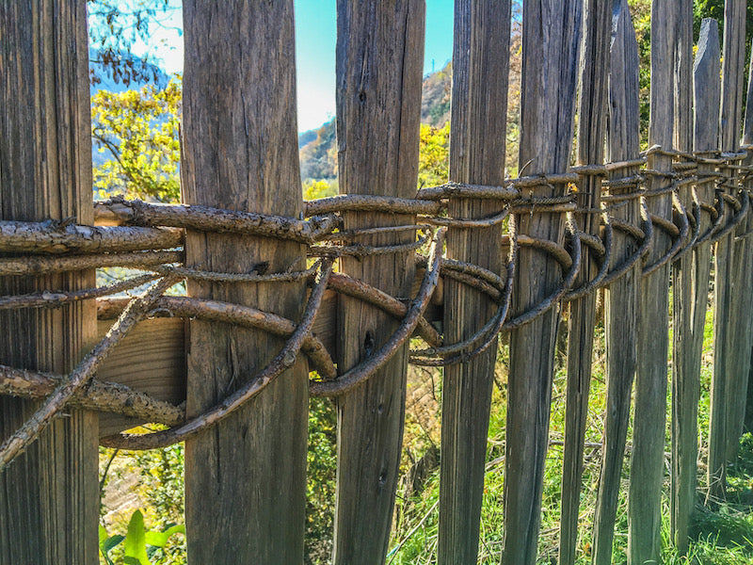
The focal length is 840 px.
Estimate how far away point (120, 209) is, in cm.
110.6
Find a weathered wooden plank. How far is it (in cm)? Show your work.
Position in the image: (697, 294)
Opposite edges: (679, 550), (709, 19)
Apparent size = √((709 − 679)² + (550 − 19)²) = 532 px
True size ≈ 120.0 cm
Distance from the camera = focal length × true size ÷ apparent size = 840 × 120.0 ÷ 532 = 189.5 cm
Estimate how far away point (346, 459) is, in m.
1.278
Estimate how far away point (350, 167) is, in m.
1.243
